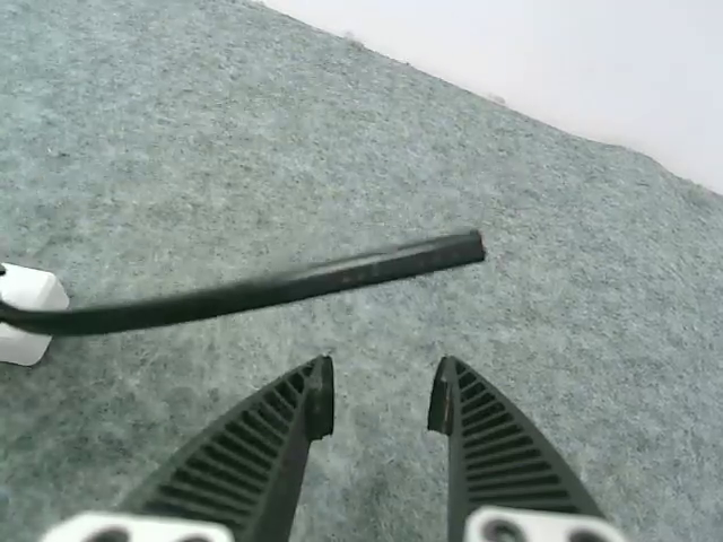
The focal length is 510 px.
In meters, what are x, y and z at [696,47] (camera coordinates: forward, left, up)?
(0.337, -0.216, 0.148)

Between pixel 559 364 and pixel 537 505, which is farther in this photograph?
pixel 559 364

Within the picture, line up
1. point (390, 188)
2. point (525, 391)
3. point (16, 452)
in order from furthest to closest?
point (390, 188) → point (525, 391) → point (16, 452)

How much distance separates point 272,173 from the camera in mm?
259

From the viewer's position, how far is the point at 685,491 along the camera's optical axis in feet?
0.686

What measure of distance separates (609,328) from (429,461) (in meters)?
0.124

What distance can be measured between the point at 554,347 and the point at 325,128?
171 millimetres

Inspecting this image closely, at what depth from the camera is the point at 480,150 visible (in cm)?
31.5

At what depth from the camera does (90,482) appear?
161 millimetres

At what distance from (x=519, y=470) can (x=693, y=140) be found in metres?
0.383

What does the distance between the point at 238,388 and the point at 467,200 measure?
163 mm

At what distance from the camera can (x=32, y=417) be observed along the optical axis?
168 mm

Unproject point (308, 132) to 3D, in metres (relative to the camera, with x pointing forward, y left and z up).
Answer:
(0.287, 0.035, 0.078)

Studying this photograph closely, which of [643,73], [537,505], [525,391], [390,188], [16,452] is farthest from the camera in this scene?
[643,73]

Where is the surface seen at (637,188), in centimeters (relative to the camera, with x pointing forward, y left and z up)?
(33.4, -17.4, 5.5)

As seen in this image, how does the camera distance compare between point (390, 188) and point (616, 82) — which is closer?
point (390, 188)

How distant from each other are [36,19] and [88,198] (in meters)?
0.145

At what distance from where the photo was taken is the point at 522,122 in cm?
34.7

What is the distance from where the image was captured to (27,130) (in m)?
0.238

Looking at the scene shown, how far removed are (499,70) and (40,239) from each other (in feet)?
1.067

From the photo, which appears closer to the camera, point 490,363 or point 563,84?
point 490,363

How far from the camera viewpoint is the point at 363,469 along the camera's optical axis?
0.183m

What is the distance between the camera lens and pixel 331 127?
0.295 metres
